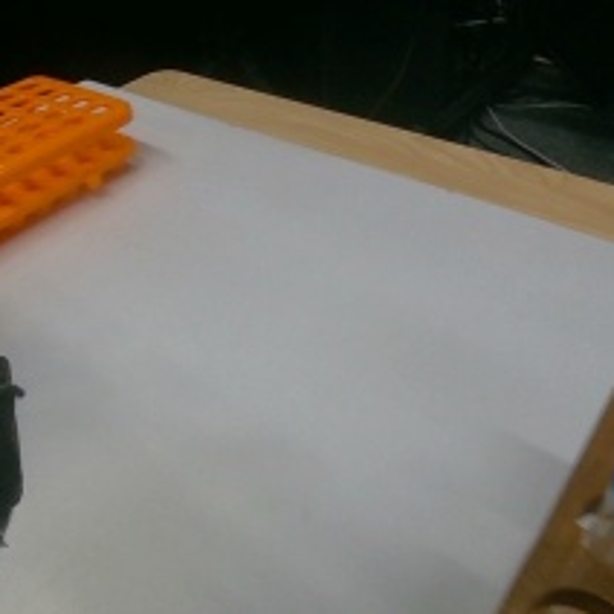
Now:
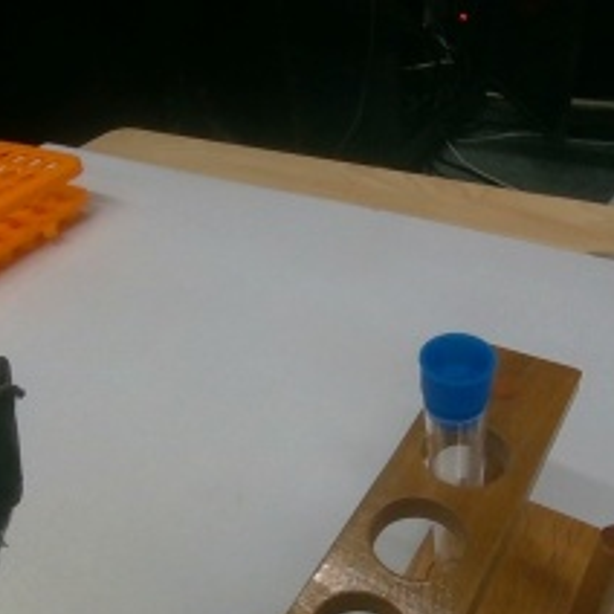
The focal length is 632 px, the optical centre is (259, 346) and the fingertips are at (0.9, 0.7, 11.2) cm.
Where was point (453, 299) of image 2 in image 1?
[537, 307]
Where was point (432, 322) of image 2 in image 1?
[514, 332]
